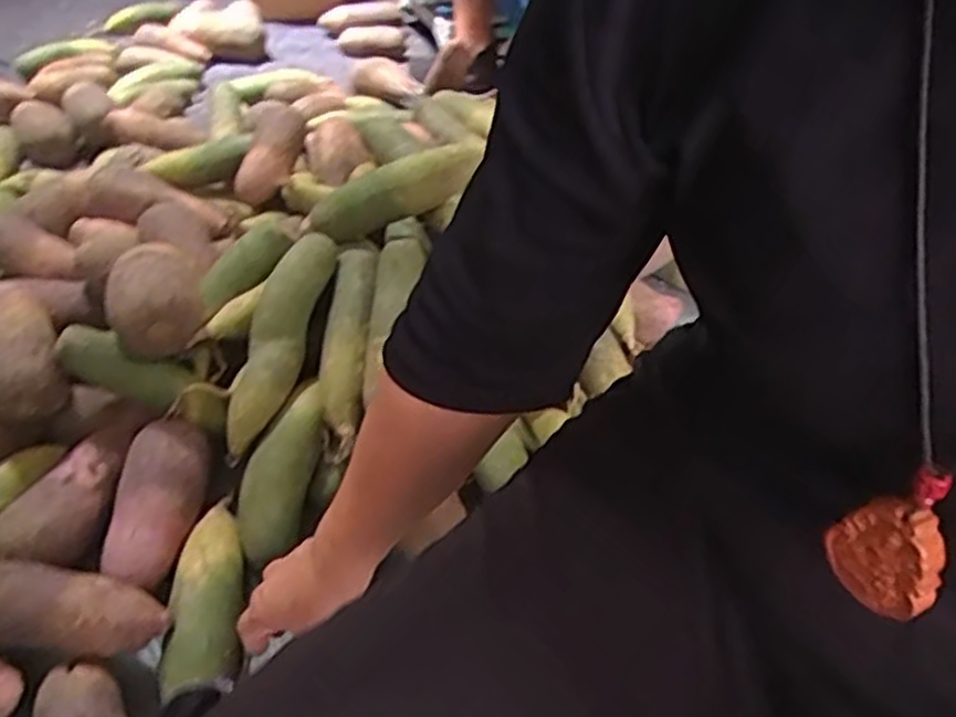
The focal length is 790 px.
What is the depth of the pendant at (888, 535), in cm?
24.6
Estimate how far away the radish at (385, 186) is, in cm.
83.0
